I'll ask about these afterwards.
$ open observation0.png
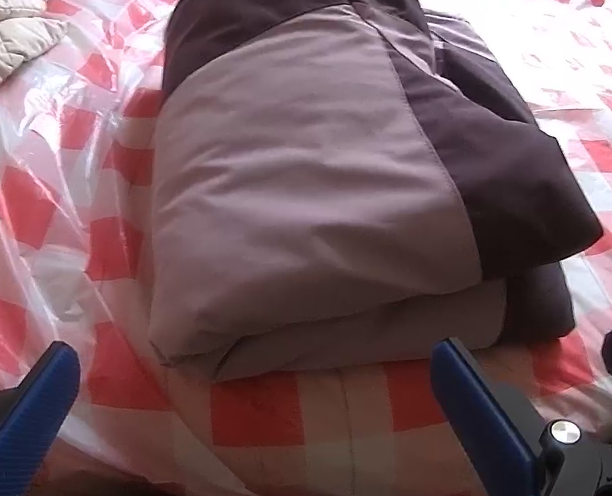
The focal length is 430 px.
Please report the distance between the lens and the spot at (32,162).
29.0 cm

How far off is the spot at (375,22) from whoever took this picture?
26.0 cm

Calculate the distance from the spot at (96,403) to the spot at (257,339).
11.0 cm

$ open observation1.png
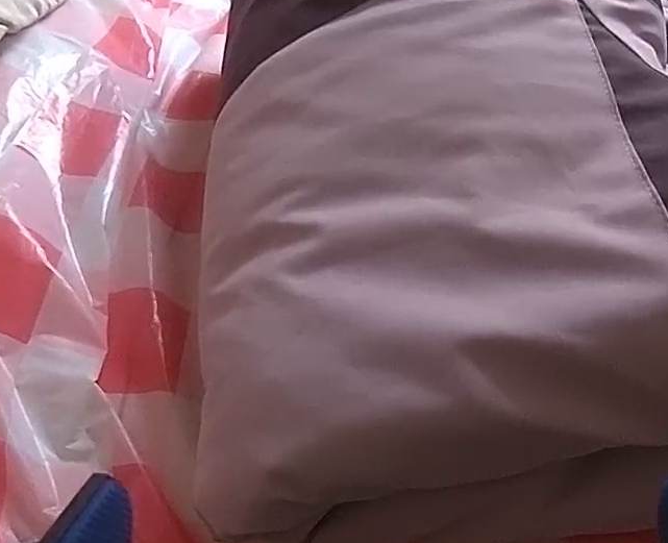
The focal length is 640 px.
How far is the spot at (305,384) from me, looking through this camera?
17.9 cm

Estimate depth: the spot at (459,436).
16.3 cm

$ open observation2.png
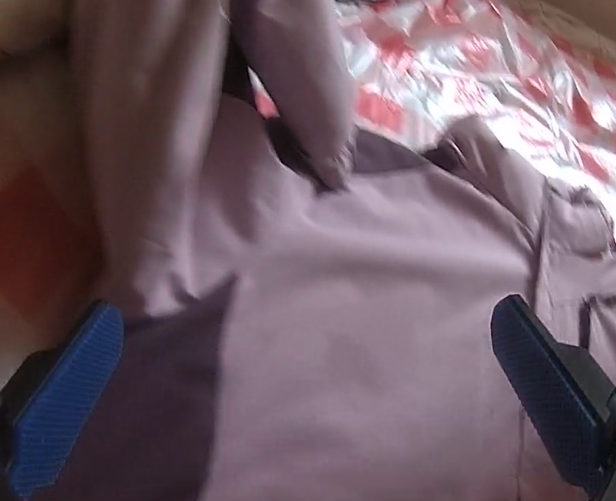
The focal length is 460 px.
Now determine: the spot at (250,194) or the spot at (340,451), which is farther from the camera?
the spot at (250,194)

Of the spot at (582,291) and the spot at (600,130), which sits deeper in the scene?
the spot at (600,130)

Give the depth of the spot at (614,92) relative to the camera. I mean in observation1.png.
19.7 cm

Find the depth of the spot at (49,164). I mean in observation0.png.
30.1 cm

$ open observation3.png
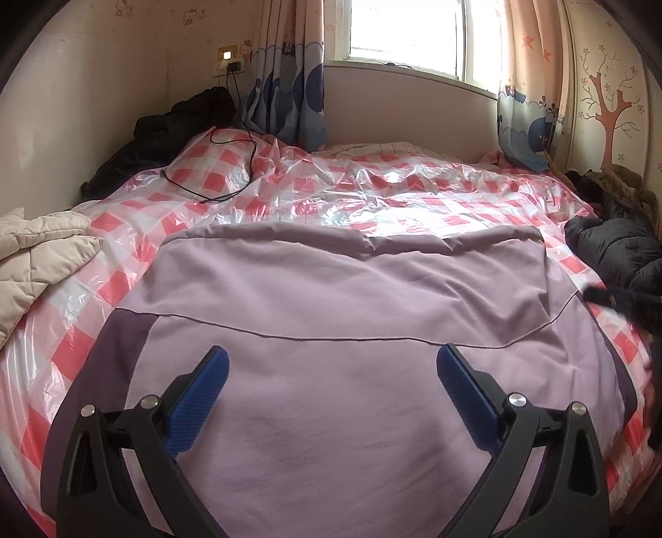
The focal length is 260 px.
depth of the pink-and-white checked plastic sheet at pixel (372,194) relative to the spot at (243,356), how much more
47.8 cm

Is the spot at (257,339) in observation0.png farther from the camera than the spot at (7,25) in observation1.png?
no

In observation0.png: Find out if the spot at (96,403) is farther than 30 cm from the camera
no

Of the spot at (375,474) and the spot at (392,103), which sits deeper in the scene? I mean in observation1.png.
the spot at (392,103)

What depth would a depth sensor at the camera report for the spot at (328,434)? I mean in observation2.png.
20.7 cm

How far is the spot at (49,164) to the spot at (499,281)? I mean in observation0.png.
34.7 cm

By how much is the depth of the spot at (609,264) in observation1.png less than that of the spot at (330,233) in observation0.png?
2.5 cm

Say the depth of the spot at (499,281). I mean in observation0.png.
24.1 cm

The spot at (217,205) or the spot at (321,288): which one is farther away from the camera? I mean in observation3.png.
the spot at (217,205)

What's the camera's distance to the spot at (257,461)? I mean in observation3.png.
9.1 cm

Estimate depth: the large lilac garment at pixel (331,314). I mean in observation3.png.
17.2 cm

